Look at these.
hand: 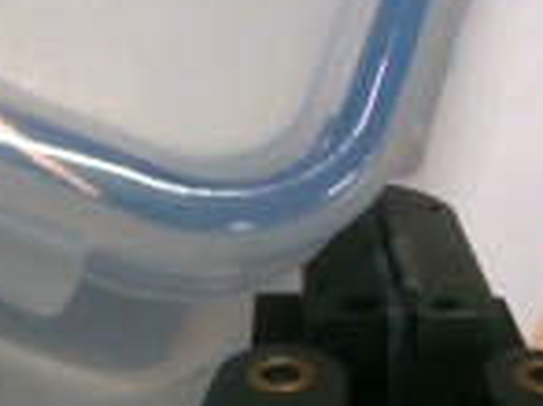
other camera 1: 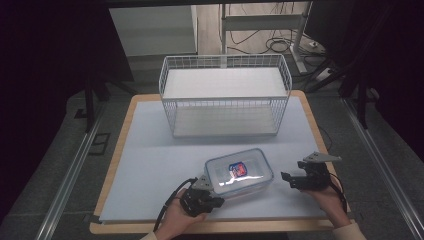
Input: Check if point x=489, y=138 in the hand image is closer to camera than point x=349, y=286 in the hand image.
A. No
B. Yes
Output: A
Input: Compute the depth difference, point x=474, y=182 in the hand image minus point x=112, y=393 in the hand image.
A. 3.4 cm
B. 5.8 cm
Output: A
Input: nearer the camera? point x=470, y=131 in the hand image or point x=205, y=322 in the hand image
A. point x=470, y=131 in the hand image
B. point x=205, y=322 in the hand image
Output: B
